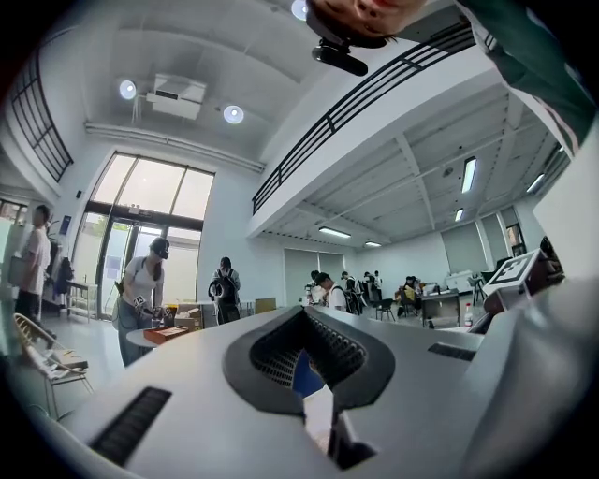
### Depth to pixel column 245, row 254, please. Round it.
It's 3.5 m away.

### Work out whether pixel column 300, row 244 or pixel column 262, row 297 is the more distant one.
Pixel column 300, row 244, by depth.

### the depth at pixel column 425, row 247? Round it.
The camera is 4.4 m from pixel column 425, row 247.

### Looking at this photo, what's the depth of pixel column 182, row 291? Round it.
Pixel column 182, row 291 sits about 2.5 m away.

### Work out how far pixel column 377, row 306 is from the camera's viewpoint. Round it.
I'd estimate 3.5 m.

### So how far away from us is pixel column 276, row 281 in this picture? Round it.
Close to 3.8 m.

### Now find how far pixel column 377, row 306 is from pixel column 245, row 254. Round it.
The distance is about 3.9 m.

